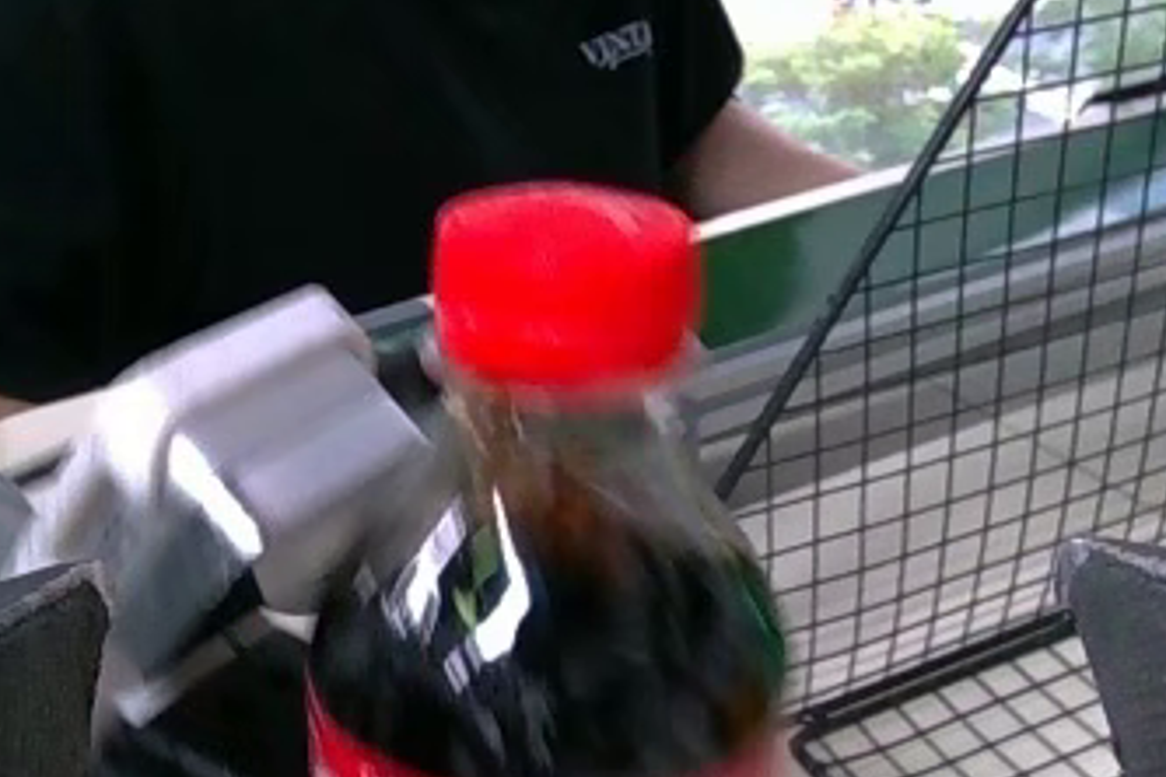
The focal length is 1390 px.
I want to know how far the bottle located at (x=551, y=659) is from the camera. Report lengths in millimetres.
roughly 168 millimetres

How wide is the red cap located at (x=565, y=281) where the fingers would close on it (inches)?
roughly 1.3 inches

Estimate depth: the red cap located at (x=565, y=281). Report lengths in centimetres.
roughly 16.0 centimetres

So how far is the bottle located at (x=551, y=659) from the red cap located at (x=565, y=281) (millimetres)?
roughly 45 millimetres

